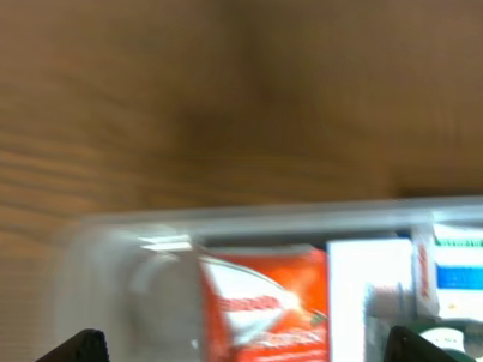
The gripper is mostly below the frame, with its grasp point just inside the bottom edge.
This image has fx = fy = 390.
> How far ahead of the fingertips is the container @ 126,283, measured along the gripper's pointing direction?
Approximately 125 mm.
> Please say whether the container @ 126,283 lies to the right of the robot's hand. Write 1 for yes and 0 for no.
0
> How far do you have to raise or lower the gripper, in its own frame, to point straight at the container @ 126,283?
Down 74 mm.
